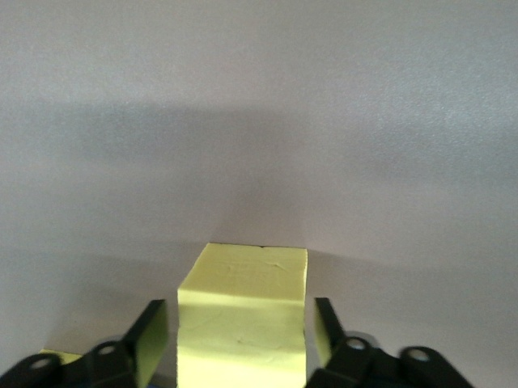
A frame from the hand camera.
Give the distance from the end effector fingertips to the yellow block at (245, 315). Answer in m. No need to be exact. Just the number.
0.03
